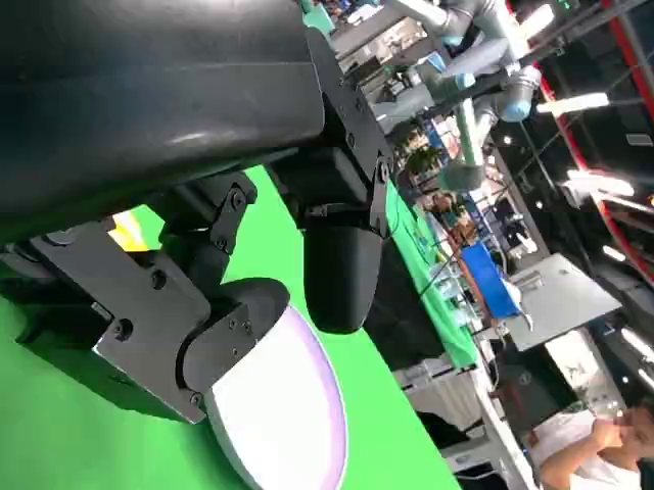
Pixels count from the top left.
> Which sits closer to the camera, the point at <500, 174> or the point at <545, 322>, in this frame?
The point at <545, 322>
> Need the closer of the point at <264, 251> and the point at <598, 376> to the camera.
The point at <264, 251>
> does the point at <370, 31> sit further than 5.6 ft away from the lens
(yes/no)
Yes
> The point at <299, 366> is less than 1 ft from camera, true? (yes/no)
No
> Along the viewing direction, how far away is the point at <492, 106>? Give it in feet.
5.7 ft
